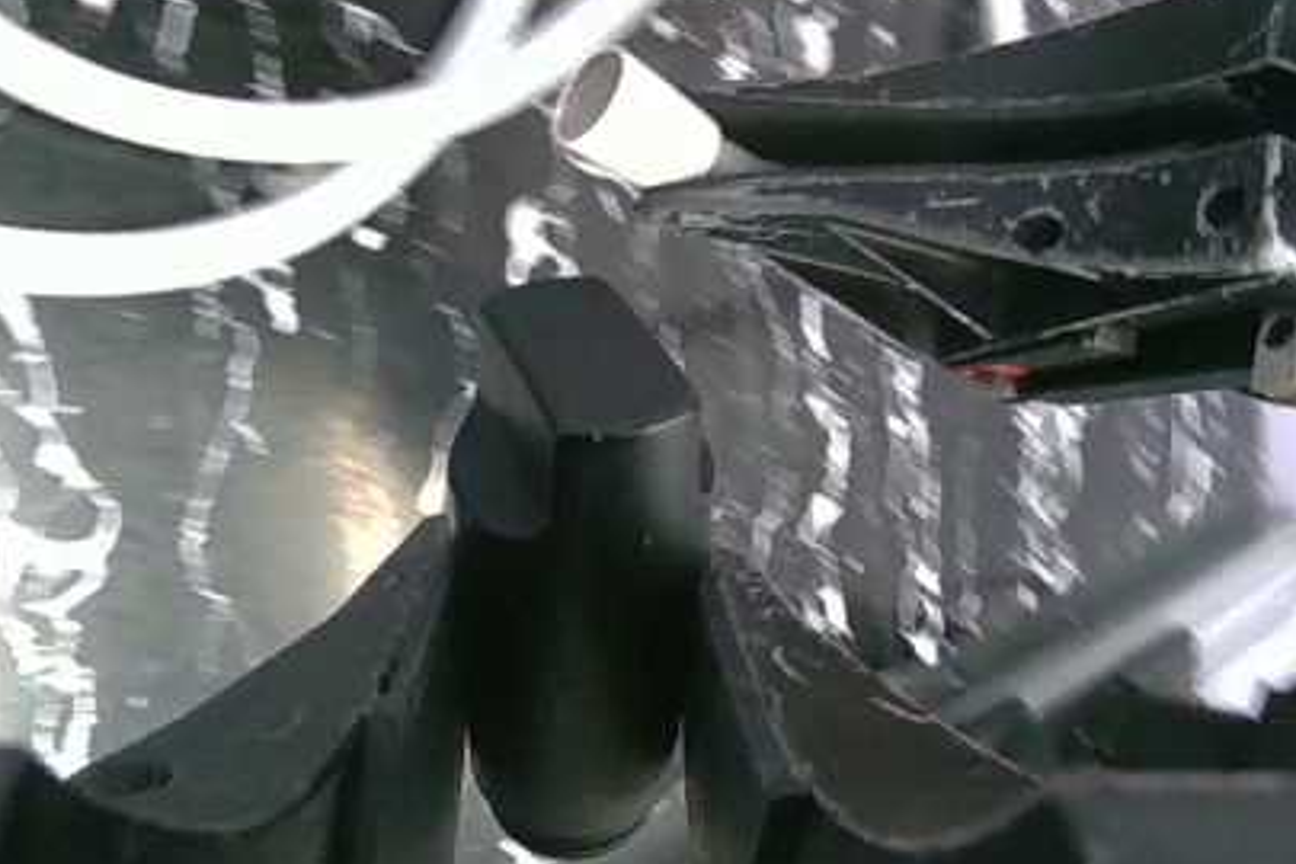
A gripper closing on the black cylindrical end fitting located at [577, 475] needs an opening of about 2.3 cm.
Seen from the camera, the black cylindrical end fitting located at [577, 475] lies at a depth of 10.3 cm.
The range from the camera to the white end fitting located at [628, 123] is 24.5 cm.
